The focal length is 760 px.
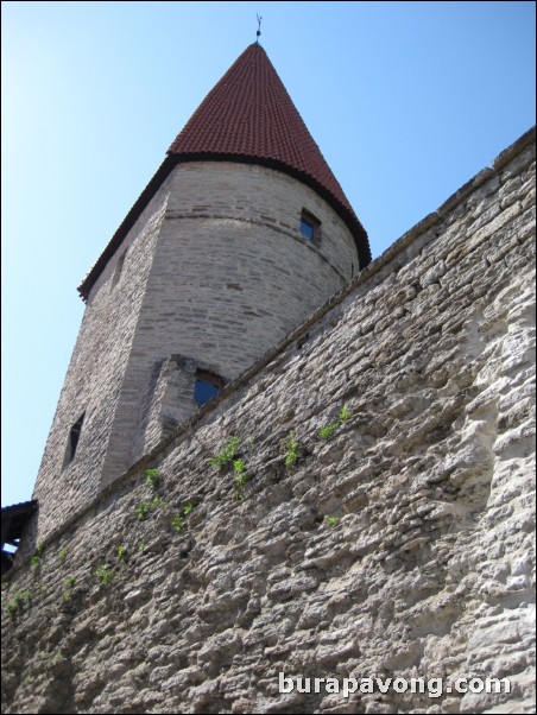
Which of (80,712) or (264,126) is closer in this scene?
(80,712)

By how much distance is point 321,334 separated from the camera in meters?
5.73

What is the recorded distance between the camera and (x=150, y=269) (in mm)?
11453

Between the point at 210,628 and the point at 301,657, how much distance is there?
1.09 m

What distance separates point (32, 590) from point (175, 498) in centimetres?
291

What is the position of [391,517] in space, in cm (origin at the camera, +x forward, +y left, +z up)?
(421, -68, -88)

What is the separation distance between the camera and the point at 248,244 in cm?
1159

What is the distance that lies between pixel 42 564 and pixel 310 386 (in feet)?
15.0

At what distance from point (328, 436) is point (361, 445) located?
359 millimetres

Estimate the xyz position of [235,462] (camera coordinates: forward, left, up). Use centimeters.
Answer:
(579, 25, -80)

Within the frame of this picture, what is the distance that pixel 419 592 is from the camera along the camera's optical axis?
3801 millimetres

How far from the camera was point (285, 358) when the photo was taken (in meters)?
6.00

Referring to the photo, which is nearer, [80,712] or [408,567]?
[408,567]

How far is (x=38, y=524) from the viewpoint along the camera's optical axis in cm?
1123

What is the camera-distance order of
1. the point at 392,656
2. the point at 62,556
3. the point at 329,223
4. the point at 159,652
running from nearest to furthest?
the point at 392,656
the point at 159,652
the point at 62,556
the point at 329,223

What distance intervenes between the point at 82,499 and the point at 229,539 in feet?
16.8

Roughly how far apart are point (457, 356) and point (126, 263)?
30.5ft

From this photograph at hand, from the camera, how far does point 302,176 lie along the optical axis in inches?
502

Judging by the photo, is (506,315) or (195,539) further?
(195,539)

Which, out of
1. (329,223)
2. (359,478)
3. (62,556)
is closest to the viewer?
(359,478)

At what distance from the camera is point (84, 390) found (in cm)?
1198

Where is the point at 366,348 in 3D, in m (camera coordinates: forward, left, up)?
(5.14, -0.66, 0.06)

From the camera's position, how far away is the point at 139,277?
38.5ft
